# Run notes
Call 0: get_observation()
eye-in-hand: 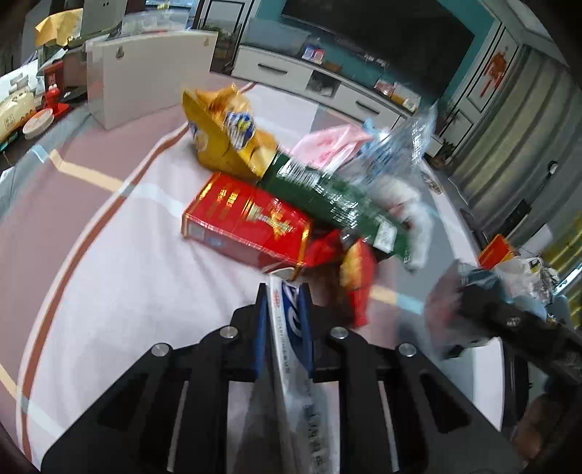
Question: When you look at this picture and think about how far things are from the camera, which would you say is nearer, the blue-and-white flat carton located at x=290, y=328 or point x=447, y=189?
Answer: From the camera's viewpoint, the closer of the blue-and-white flat carton located at x=290, y=328 and point x=447, y=189 is the blue-and-white flat carton located at x=290, y=328.

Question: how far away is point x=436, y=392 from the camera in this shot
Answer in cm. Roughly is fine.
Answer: The distance between the lens and point x=436, y=392 is 4 centimeters.

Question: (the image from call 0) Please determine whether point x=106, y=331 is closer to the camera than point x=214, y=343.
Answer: no

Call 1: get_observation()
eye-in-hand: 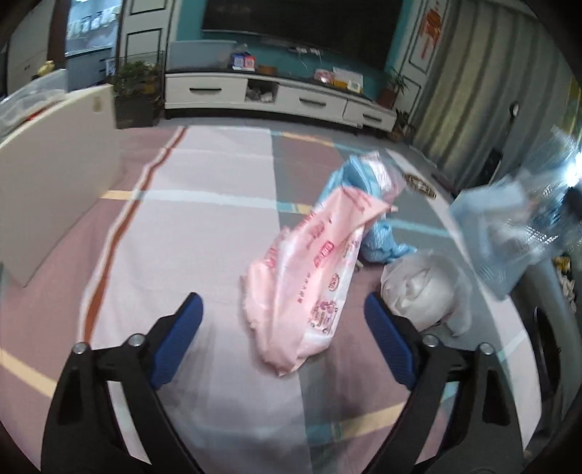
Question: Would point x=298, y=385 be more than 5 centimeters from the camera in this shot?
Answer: yes

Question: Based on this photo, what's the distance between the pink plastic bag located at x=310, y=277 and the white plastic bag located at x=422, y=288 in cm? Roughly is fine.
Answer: Going straight from the pink plastic bag located at x=310, y=277 to the white plastic bag located at x=422, y=288 covers 8 centimeters.

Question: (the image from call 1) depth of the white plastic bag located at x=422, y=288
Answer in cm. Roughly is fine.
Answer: Measured from the camera, the white plastic bag located at x=422, y=288 is 13 centimeters away.

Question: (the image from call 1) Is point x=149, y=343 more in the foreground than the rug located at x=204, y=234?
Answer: yes

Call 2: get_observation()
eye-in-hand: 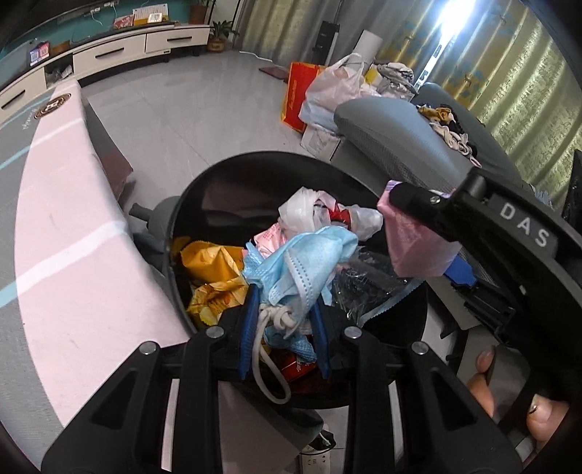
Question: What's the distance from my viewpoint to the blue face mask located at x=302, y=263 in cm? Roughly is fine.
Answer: The distance between the camera and the blue face mask located at x=302, y=263 comes out to 11 centimeters.

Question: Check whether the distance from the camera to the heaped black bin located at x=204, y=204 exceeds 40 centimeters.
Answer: no

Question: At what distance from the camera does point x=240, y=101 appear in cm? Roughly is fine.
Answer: The camera sees point x=240, y=101 at a depth of 110 centimeters.

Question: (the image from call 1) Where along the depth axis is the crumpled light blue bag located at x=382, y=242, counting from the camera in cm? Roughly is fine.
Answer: The distance between the camera and the crumpled light blue bag located at x=382, y=242 comes out to 19 centimeters.

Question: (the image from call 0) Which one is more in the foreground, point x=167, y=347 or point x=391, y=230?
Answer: For point x=167, y=347 versus point x=391, y=230, closer to the camera is point x=167, y=347.

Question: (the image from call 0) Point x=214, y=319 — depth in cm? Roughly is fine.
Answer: From the lens, point x=214, y=319 is about 13 centimeters away.

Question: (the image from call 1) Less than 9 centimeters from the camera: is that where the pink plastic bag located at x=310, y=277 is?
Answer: no

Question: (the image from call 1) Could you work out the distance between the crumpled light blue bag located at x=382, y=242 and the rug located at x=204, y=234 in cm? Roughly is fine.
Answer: In the real scene, the crumpled light blue bag located at x=382, y=242 and the rug located at x=204, y=234 are separated by 16 centimeters, point to point.

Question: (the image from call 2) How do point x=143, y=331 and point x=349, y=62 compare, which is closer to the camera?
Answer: Checking point x=143, y=331 against point x=349, y=62, the one with less depth is point x=143, y=331.

